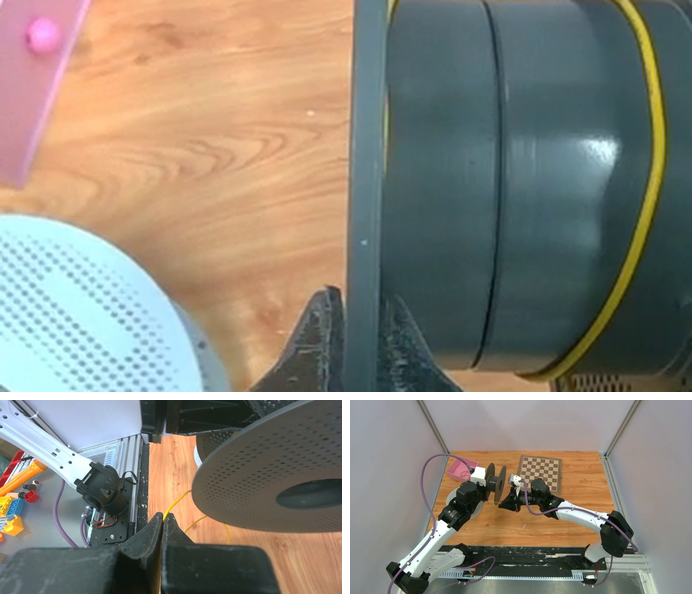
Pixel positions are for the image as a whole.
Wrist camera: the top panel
The point at (224, 157) vs the point at (288, 361): how much deeper into the scene is the first? Reply in plain English.

Compared with the point at (288, 361), the point at (224, 157) is farther from the lens by 343 mm.

Tell me whether the point at (651, 176) is closer to the camera than the point at (148, 348). Answer yes or no.

yes

What distance is the point at (267, 385) from the camera at? Reply in plain English.

The point at (267, 385) appears at a camera distance of 100 mm.

In this picture, how far from the camera is the point at (309, 263)? Reply in plain English.

The point at (309, 263) lies at roughly 425 mm from the camera.

Please determine how far apart the point at (288, 361) and the point at (148, 348) are. Reply in plain English.

The straight-line distance between the point at (288, 361) and the point at (148, 348) is 254 mm.

From where this photo was taken, how far away is the point at (528, 77)? Reply in plain English.

The point at (528, 77) lies at roughly 149 mm from the camera.

Tell me how far it is between the point at (651, 176) and the point at (224, 157). Reply in plain English.

A string stretched from the point at (651, 176) to the point at (224, 157) would measure 331 mm.

